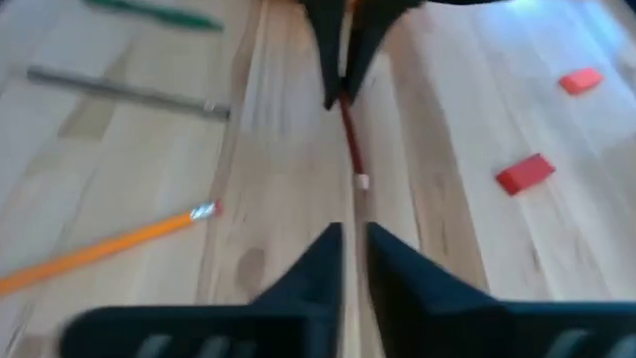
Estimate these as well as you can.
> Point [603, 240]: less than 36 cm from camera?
yes
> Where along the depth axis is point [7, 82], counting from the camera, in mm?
~256 mm
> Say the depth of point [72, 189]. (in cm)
~21.6 cm
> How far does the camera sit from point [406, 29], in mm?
~358 mm
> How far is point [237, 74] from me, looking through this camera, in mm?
~290 mm
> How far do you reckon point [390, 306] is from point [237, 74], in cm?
~26.0 cm
